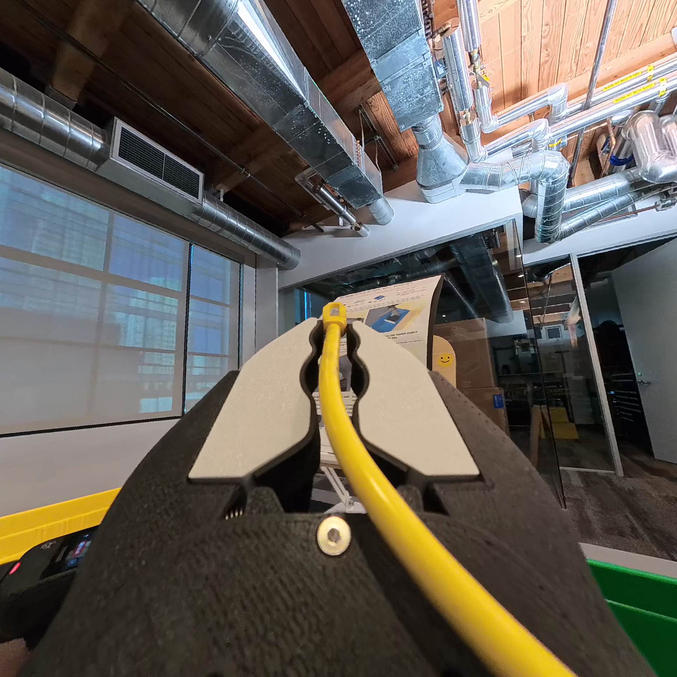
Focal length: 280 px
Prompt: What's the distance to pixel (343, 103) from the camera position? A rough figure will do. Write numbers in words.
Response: Two hundred twenty-one centimetres.

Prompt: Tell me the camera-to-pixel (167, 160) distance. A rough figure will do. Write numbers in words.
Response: Two hundred thirty-one centimetres.

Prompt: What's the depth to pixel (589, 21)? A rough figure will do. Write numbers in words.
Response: Two hundred one centimetres.

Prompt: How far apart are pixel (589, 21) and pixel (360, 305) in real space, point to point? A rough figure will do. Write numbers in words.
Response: Three hundred eight centimetres.

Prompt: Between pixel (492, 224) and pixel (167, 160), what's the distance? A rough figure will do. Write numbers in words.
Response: Two hundred eighty-seven centimetres.

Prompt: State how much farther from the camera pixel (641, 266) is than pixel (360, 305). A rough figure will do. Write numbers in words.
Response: Two hundred seventy-four centimetres.

